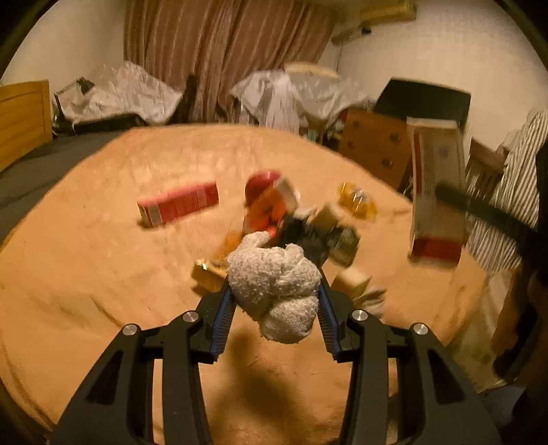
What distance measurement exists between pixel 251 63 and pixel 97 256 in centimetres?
254.4

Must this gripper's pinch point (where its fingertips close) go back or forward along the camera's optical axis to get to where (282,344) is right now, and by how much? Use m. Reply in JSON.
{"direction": "forward", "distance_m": 0.038}

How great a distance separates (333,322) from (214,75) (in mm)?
2512

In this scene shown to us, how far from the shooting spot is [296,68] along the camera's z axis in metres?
1.862

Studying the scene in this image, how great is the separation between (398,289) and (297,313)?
0.775ft

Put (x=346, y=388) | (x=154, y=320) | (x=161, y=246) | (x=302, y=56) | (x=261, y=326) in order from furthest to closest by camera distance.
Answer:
(x=302, y=56)
(x=161, y=246)
(x=154, y=320)
(x=346, y=388)
(x=261, y=326)

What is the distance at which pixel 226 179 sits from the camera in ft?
1.553

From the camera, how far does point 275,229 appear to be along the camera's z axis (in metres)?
0.250

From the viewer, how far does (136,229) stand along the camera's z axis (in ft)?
0.857

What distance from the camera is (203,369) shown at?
0.443 ft

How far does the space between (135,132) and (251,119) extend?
127.8 centimetres

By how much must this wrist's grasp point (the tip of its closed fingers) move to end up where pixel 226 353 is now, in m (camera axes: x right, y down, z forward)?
(-0.043, 0.075, 0.022)

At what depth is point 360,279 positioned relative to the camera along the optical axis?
0.199 m

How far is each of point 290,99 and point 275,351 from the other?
6.492ft

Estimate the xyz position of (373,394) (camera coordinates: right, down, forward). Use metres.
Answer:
(0.027, 0.047, 0.039)

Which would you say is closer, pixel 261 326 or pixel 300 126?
pixel 261 326

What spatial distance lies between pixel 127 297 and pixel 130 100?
1.979 meters

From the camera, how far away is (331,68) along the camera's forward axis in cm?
215.3

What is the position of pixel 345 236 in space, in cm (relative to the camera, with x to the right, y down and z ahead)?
(10.6, 1.6, 30.8)

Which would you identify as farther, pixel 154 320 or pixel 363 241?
pixel 363 241

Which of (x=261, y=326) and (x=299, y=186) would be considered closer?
(x=261, y=326)

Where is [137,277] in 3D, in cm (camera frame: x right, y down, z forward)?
(-15.8, 5.8, 19.6)

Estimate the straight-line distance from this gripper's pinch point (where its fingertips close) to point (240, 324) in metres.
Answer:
0.085

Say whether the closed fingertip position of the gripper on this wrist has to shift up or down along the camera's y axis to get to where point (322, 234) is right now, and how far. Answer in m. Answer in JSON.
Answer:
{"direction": "up", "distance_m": 0.025}

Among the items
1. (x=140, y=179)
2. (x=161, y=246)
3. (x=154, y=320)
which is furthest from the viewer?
(x=140, y=179)

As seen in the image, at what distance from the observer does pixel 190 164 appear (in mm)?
527

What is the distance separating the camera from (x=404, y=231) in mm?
394
